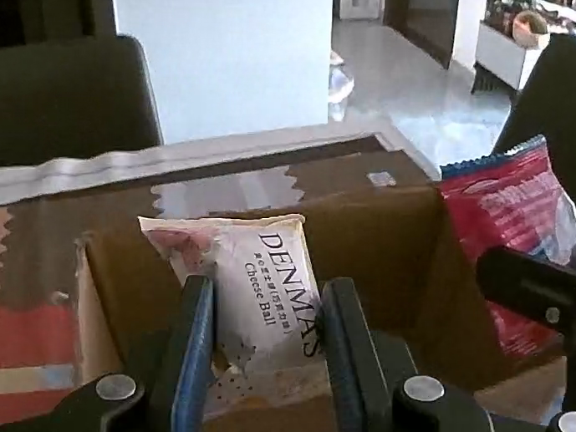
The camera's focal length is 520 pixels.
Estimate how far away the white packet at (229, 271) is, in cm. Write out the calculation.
True size ≈ 3.8 cm
Opposite edges: (228, 218), (233, 366)
Size in pixels = √((233 − 228)² + (366 − 218)²) = 148 px
Depth = focal length × true size ÷ size in pixels = 520 × 3.8 ÷ 148 = 13.4 cm
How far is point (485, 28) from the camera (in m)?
2.277
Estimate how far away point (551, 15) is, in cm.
206.5
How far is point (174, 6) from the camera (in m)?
1.283
